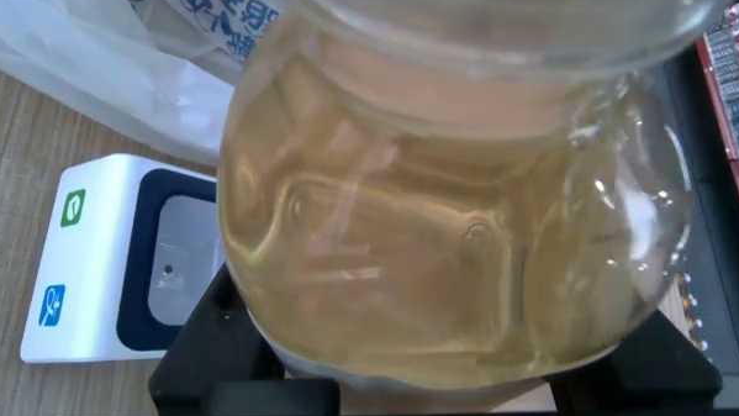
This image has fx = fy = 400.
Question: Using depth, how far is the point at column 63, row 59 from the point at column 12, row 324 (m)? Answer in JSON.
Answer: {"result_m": 0.119}

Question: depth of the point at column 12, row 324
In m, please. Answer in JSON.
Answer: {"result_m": 0.179}

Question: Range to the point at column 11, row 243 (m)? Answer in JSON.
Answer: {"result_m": 0.183}

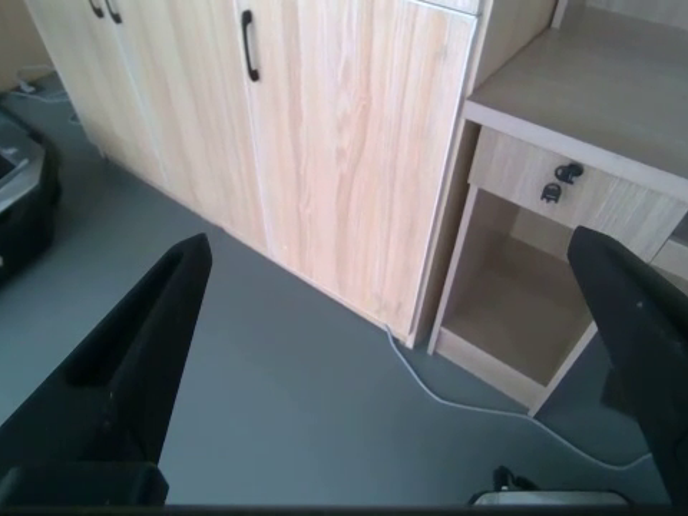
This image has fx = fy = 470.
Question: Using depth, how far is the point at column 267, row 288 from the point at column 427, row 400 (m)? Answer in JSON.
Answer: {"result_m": 0.484}

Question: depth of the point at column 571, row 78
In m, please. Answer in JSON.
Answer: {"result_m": 0.705}

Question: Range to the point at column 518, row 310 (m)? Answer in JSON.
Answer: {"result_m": 1.079}

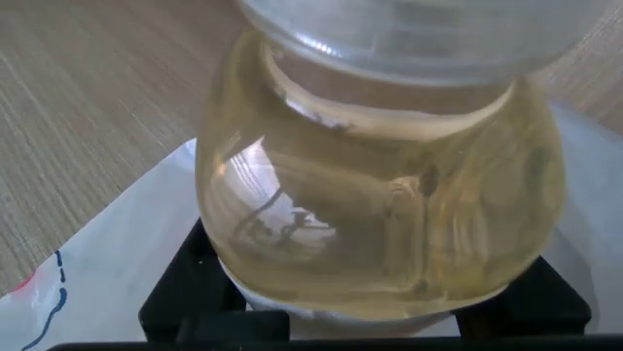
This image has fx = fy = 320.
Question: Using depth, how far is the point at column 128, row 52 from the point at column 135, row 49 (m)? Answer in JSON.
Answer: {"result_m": 0.007}

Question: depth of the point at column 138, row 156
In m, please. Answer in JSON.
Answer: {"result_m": 0.215}

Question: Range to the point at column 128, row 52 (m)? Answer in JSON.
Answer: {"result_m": 0.270}

